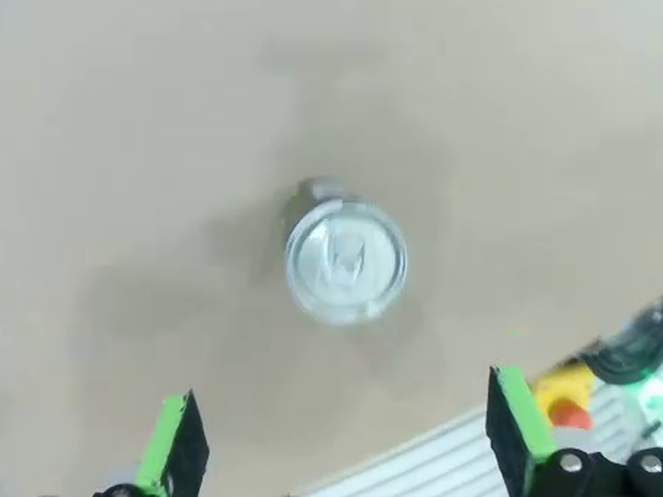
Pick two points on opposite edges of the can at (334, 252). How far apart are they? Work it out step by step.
Real size ≈ 5.2 cm
Opposite edges: (286, 252), (405, 252)
Size in the image = 405 − 286 = 119 px
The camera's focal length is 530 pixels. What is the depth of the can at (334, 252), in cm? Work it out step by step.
Depth = focal length × real size ÷ size in the image = 530 × 5.2 ÷ 119 = 23.2 cm
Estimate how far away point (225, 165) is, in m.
0.350
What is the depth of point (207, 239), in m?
0.359
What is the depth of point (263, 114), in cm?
34.5
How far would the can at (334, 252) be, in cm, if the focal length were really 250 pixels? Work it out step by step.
Depth = focal length × real size ÷ size in the image = 250 × 5.2 ÷ 119 = 10.9 cm
